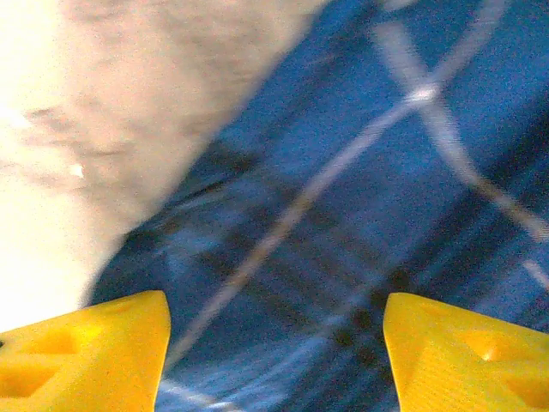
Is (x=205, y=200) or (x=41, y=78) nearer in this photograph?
(x=41, y=78)

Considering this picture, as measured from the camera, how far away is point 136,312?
0.256 ft

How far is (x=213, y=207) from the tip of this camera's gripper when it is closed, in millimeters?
36

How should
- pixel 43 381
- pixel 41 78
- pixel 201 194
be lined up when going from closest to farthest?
pixel 43 381 → pixel 41 78 → pixel 201 194

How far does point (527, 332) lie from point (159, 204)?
97mm

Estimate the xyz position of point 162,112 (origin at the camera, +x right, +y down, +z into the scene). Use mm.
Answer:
(-30, -25, 91)

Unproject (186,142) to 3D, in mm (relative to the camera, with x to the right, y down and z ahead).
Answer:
(-25, -18, 96)

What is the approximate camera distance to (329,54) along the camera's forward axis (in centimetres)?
9.6

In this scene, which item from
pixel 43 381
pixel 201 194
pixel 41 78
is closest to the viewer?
pixel 43 381

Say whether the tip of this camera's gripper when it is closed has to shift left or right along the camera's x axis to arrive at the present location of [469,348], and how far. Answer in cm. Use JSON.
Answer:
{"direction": "right", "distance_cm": 3.8}

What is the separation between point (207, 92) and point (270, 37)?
2.3 cm

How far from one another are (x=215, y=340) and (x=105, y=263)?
1.75 inches

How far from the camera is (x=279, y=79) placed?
9.6 centimetres

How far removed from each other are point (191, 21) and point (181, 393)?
0.105 metres

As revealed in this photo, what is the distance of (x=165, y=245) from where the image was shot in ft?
0.343

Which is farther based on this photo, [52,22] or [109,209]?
[109,209]

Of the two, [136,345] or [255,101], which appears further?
[255,101]

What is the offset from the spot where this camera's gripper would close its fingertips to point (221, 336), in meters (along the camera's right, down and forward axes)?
(-0.019, 0.016, 0.020)

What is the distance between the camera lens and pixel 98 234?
10.1 cm

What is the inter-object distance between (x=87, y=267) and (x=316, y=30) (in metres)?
0.099

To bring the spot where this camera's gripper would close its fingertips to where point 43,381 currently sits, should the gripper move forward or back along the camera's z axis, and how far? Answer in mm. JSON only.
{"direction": "back", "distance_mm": 35}

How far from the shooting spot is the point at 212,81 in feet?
0.298

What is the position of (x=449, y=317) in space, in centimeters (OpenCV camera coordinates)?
(3.9, 2.5, 7.5)

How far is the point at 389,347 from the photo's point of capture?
9.1 centimetres

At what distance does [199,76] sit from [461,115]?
0.087 metres

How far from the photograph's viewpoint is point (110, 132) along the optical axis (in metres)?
0.090

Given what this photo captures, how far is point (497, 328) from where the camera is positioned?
70mm
